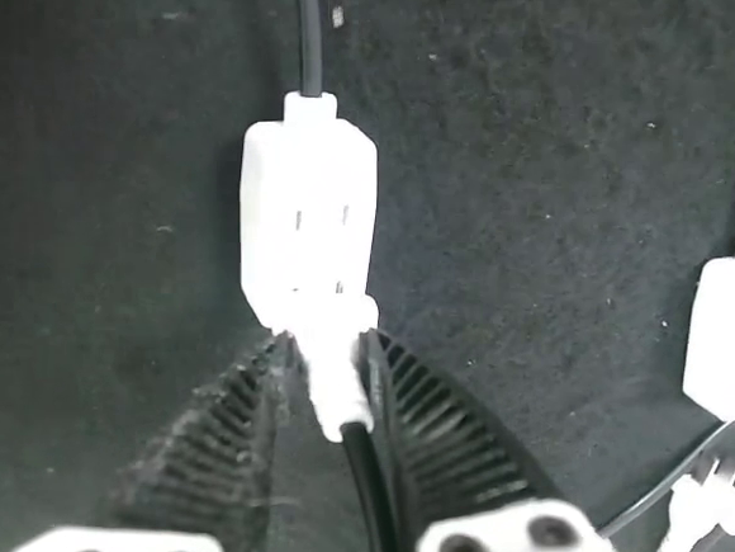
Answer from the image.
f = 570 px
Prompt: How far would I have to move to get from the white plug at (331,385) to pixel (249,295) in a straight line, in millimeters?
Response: approximately 38 millimeters

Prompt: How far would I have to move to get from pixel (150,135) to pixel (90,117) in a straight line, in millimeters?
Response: approximately 13 millimeters

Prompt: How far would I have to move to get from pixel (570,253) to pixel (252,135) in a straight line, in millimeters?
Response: approximately 88 millimeters

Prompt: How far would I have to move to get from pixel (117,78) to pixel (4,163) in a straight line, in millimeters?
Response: approximately 34 millimeters

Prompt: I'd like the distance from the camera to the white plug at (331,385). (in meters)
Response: approximately 0.121 meters

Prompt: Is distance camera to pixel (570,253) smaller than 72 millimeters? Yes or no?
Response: no

